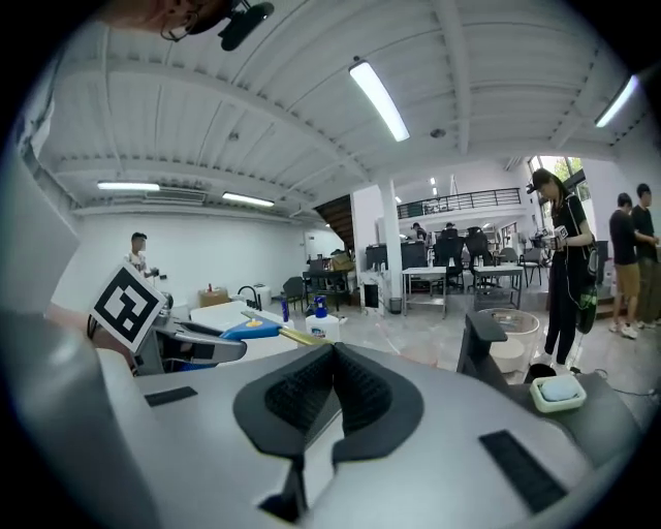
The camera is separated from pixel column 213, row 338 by 6 inches.
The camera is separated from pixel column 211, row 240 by 153 inches.
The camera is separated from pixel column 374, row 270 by 129 inches.
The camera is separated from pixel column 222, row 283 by 161 inches.
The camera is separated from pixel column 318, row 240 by 246 inches.
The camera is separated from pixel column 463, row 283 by 109 inches.
